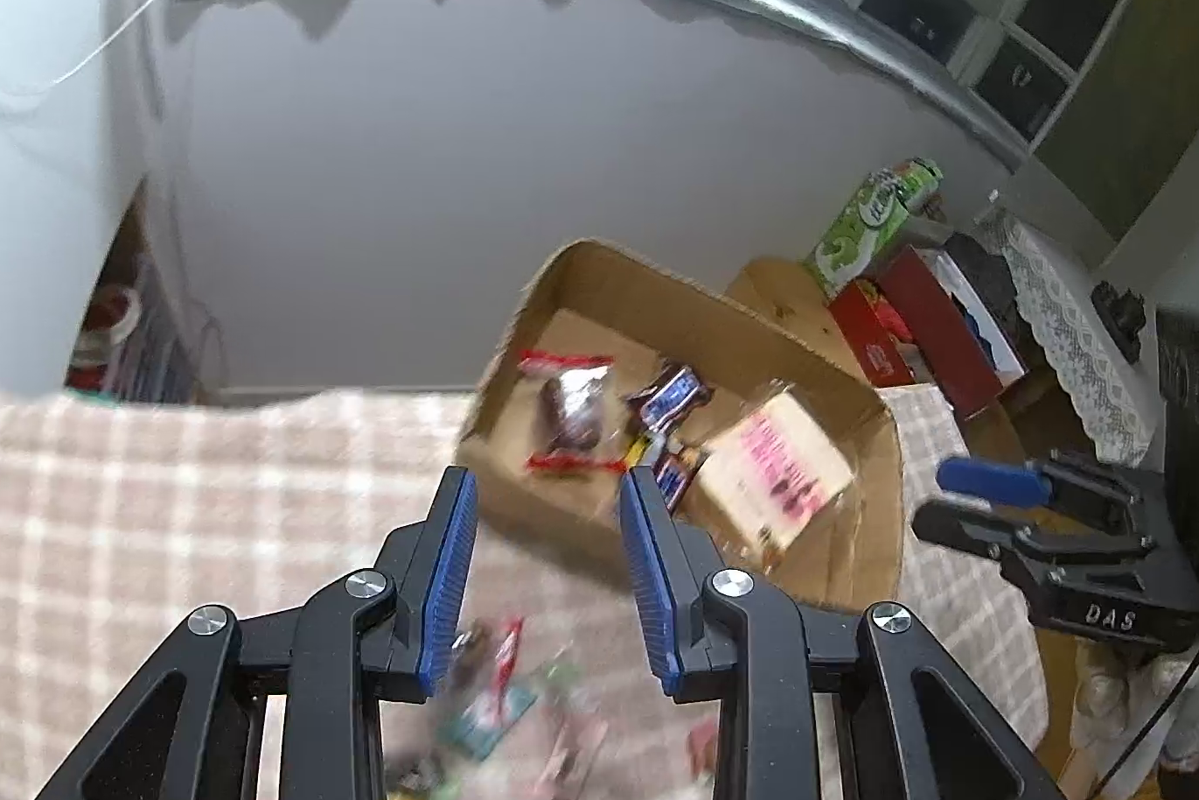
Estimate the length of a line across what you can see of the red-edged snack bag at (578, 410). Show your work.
Actual span ~ 4.3 cm
Edge pixels: (536, 414), (613, 407)
Span in pixels = sqrt((613 - 536)**2 + (414 - 407)**2) = 77 px
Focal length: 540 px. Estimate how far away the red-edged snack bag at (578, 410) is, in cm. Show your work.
Distance = focal length * actual span / span in pixels = 540 * 4.3 / 77 = 30.2 cm
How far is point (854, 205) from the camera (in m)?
0.842
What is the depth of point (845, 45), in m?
0.575
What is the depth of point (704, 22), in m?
0.539
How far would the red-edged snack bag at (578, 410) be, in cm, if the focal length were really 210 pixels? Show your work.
Distance = focal length * actual span / span in pixels = 210 * 4.3 / 77 = 11.7 cm
